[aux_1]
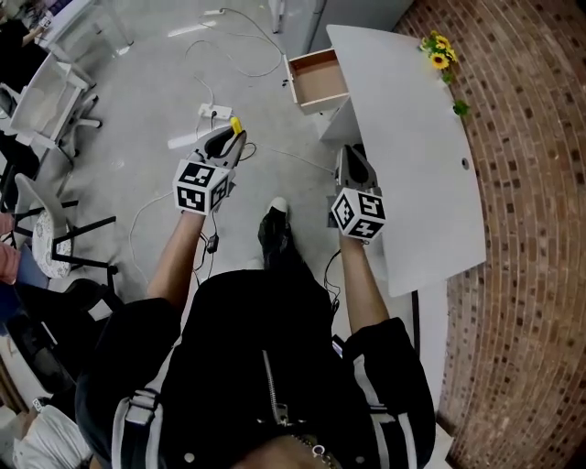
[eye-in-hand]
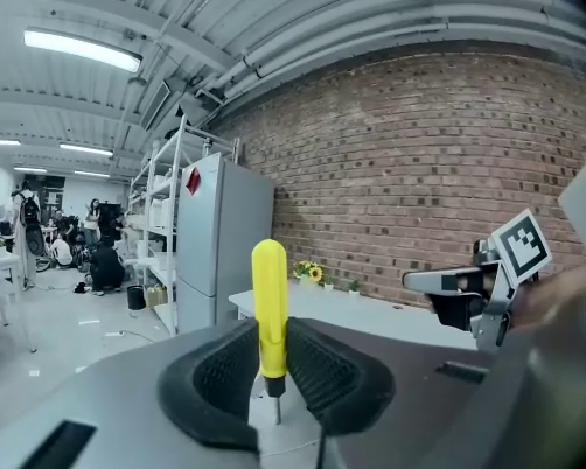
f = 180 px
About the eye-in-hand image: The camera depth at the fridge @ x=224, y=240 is 1.0 m.
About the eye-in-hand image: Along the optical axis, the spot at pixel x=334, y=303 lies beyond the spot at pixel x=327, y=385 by 0.8 m.
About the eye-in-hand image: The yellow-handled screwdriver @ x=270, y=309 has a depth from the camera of 0.1 m.
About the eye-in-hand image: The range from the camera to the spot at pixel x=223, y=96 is 1.5 m.
